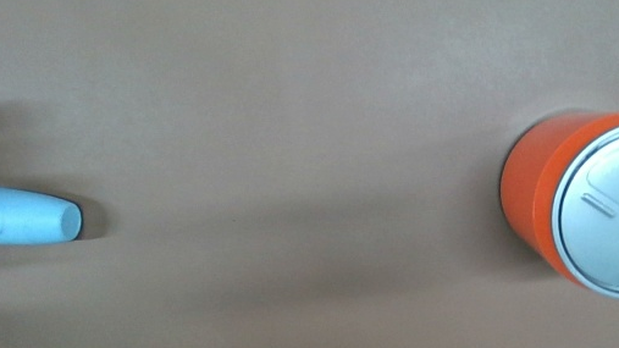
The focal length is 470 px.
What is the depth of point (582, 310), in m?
0.65
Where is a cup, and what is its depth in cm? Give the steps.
Location: (32, 219)
Edge pixels: (36, 192), (36, 244)
Apparent size = 244 − 192 = 52 px
Real size ≈ 6.9 cm
Depth = focal length × real size / apparent size = 470 × 6.9 / 52 = 62.4 cm
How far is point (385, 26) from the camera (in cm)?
57.4
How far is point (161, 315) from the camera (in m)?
0.70
